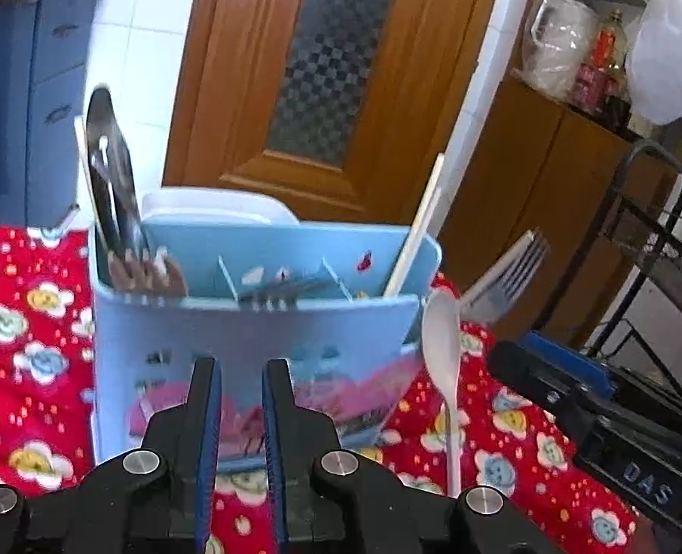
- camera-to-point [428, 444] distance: 309 mm
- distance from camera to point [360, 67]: 1309 mm
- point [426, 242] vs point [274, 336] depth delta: 92 mm
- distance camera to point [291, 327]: 192 mm
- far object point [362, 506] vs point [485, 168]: point [485, 168]
